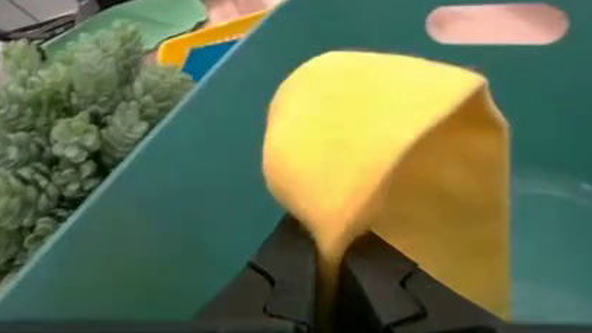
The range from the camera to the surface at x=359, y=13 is 239 millimetres.
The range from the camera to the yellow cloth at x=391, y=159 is 88 millimetres.
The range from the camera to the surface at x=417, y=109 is 96 millimetres.
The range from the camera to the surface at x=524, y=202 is 248 millimetres.
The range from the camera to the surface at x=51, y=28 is 640 millimetres.
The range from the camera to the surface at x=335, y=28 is 241 millimetres.
